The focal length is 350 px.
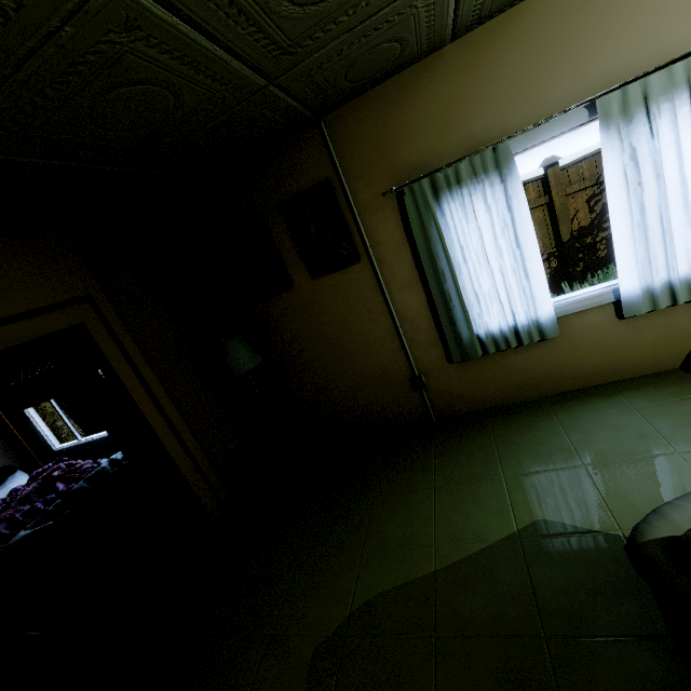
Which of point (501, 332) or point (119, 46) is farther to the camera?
point (501, 332)

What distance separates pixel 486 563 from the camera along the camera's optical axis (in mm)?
1954

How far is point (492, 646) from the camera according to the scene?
5.24 feet

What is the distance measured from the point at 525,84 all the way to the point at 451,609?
3.22 meters

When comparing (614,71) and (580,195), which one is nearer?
(614,71)

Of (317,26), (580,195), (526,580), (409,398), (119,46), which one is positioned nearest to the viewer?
(119,46)

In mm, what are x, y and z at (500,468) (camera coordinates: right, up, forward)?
(1138, -900, 2537)

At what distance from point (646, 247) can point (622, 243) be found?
157mm

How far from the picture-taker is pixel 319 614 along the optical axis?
2.06m

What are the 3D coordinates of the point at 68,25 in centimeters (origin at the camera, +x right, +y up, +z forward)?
(-83, 96, 103)

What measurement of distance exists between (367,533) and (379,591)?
435 millimetres

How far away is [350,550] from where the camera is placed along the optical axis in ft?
7.88

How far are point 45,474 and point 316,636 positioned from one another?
436 cm

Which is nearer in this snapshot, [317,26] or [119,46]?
[119,46]

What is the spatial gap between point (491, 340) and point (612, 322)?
2.95ft

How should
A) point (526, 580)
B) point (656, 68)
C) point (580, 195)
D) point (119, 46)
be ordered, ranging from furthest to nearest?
point (580, 195)
point (656, 68)
point (526, 580)
point (119, 46)

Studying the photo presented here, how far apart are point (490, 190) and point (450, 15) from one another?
3.43 ft

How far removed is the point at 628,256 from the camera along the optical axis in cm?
249

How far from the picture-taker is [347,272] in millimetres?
3064

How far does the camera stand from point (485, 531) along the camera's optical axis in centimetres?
213

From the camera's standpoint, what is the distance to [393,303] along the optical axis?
10.1 feet

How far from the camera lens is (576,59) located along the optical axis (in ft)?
7.23

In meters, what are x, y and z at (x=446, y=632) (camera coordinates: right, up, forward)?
(0.50, -1.43, 1.72)
